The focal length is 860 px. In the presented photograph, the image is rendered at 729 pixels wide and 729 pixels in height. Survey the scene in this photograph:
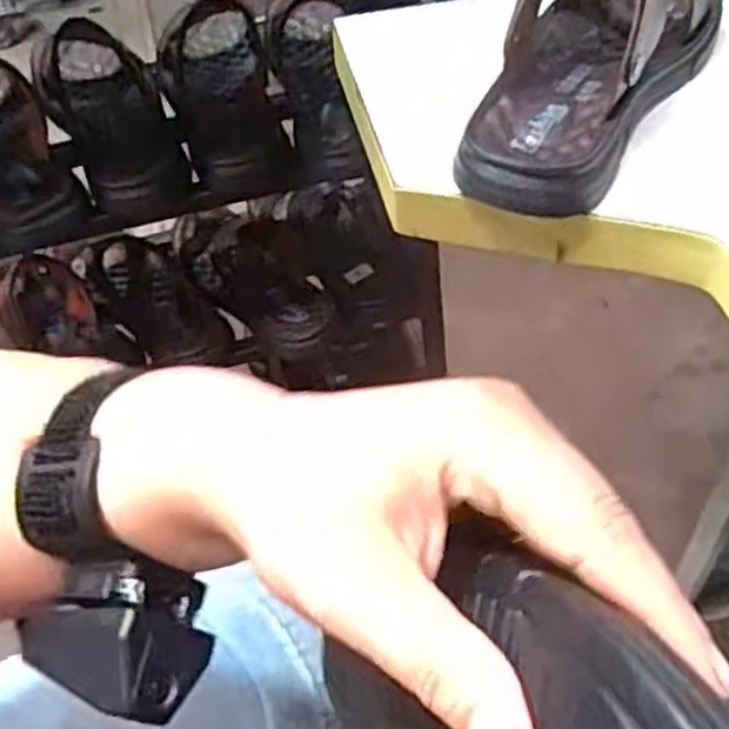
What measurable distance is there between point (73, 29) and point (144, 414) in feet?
2.235

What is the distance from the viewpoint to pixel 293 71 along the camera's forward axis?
2.717ft

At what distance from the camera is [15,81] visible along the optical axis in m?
0.833

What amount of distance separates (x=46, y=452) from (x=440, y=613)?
14.3cm

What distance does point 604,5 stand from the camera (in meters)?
0.575

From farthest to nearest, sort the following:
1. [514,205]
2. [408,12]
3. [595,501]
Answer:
1. [408,12]
2. [514,205]
3. [595,501]

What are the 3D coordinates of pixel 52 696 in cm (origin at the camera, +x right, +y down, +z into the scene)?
(-18.2, 19.4, 51.5)

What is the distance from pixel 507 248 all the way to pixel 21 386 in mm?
276

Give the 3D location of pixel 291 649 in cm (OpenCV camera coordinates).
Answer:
(-4.9, 19.1, 58.5)

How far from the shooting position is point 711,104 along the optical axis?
73.9cm

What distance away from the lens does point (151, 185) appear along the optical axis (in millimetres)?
744

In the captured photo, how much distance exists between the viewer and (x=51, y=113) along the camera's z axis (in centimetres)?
82.6

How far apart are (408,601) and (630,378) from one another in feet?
3.919

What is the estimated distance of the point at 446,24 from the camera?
638mm

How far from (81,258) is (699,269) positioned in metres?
0.701

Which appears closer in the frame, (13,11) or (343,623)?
(343,623)

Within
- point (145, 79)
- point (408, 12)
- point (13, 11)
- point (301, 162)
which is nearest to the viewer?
point (408, 12)

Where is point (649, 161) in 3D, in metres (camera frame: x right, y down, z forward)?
(0.263, -0.187, 0.776)

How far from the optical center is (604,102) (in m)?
0.481

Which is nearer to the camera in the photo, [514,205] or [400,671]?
[400,671]

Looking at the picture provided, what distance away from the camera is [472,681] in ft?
0.629

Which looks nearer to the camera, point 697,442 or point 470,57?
point 470,57

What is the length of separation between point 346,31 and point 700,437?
0.926 meters
